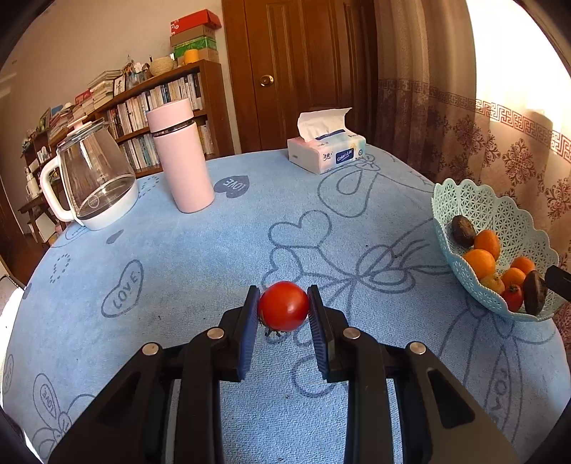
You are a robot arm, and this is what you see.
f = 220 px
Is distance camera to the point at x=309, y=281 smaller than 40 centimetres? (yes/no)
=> Yes.
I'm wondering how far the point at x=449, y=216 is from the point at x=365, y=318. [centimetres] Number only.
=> 17.7
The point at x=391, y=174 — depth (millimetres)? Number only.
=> 340
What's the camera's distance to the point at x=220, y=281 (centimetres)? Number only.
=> 20.4
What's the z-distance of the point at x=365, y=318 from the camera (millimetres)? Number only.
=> 161
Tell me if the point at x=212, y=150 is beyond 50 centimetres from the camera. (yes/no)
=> Yes.
